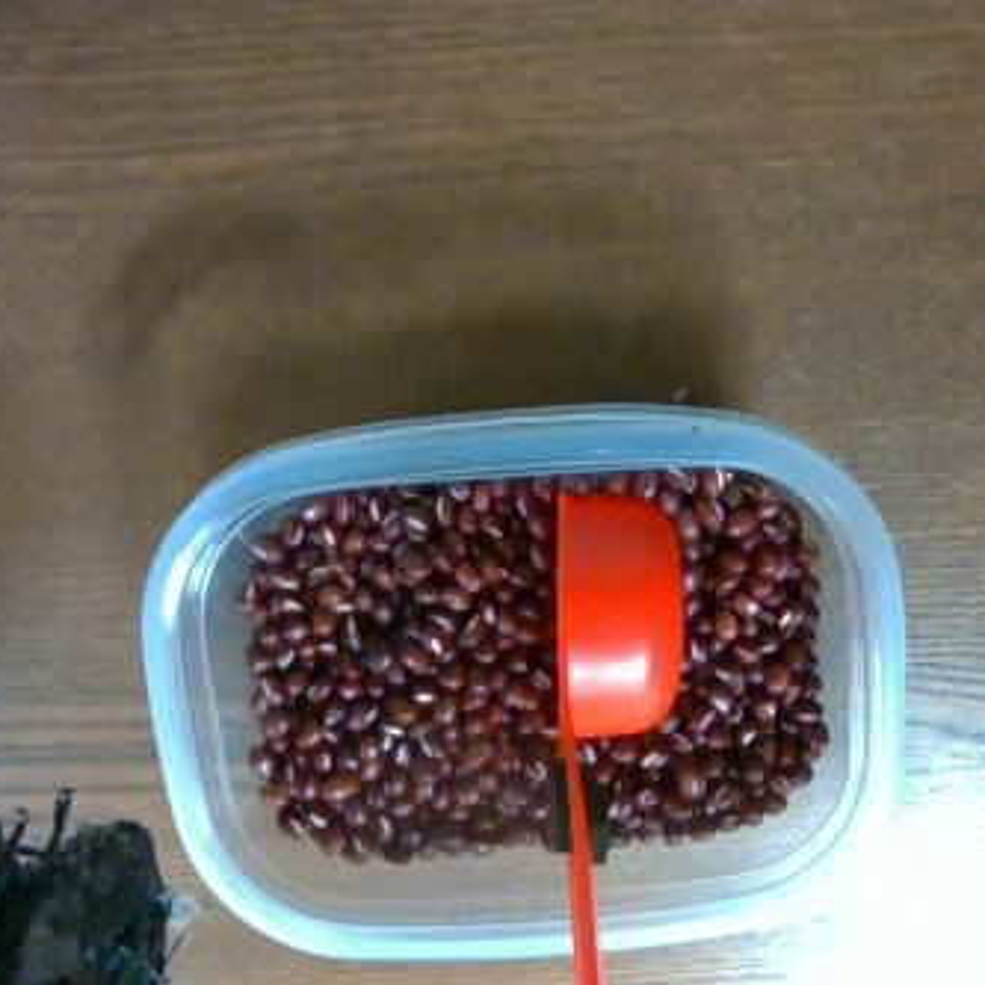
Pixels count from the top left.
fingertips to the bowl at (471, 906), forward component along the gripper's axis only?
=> 9.7 centimeters
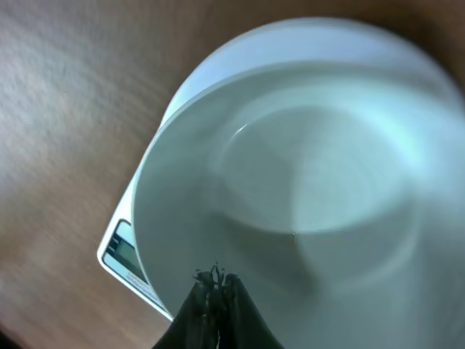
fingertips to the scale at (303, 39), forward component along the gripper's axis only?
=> 5.9 centimeters
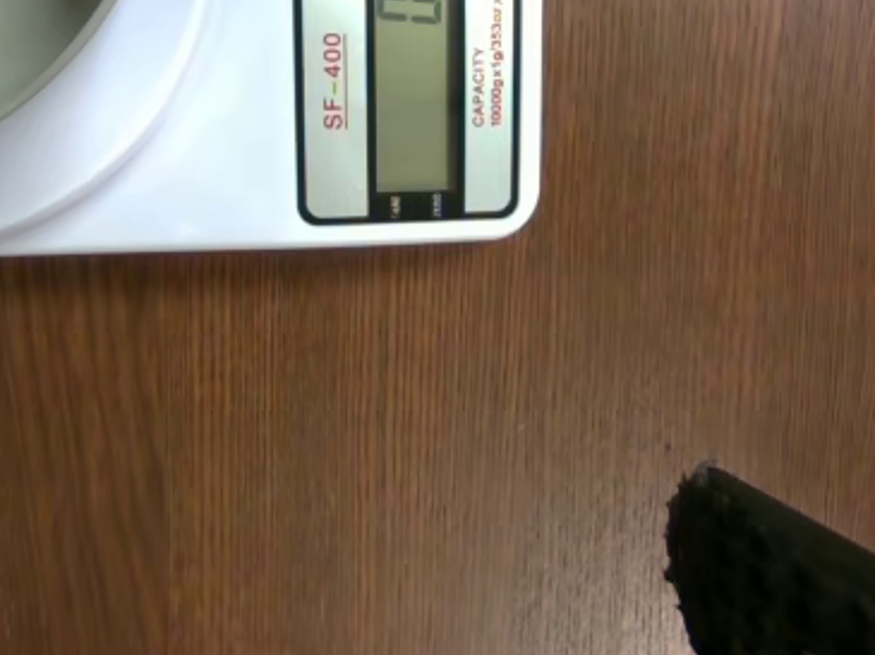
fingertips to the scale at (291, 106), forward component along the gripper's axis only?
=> 10.8 centimeters
